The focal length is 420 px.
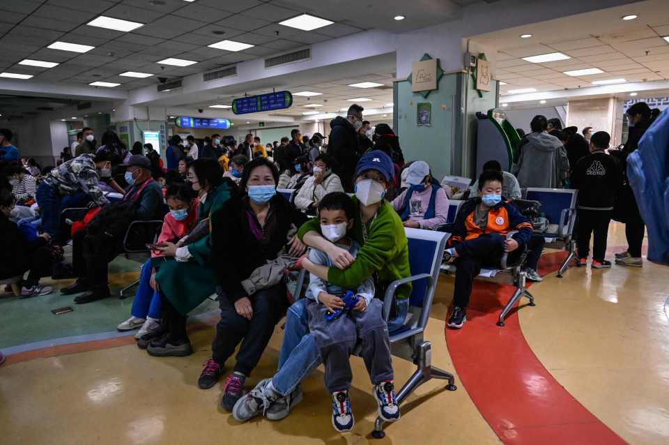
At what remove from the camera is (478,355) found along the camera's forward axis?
2.59 meters

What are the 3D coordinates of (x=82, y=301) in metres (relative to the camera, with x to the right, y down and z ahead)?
(-2.15, 0.67, 3.61)

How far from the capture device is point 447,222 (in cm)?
356

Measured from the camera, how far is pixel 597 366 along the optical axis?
2424mm

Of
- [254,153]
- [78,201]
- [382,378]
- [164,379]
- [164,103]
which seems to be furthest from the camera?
[164,103]

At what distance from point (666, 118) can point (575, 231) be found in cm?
421

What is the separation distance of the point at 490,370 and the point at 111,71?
10870mm

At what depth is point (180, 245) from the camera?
8.82ft

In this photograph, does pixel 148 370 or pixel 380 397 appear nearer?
pixel 380 397

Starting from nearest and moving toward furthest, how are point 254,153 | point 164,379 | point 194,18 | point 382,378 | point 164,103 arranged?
point 382,378 < point 164,379 < point 194,18 < point 254,153 < point 164,103

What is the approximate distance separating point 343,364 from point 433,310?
1.73 m

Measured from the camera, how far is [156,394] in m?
2.20

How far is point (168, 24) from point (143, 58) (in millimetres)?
2710

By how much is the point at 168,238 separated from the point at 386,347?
70.1 inches

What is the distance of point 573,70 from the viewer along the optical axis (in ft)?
32.8

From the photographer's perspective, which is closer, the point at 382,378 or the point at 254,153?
the point at 382,378

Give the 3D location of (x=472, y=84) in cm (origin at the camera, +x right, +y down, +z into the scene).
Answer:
(202, -202, 617)

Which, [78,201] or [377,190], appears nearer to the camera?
[377,190]

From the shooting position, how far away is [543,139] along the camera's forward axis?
484cm

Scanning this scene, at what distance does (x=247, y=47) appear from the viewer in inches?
324

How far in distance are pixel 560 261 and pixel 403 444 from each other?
12.6 feet

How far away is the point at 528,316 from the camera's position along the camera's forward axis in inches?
125

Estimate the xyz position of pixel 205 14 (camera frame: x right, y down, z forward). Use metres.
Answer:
(-1.89, -3.05, 6.21)
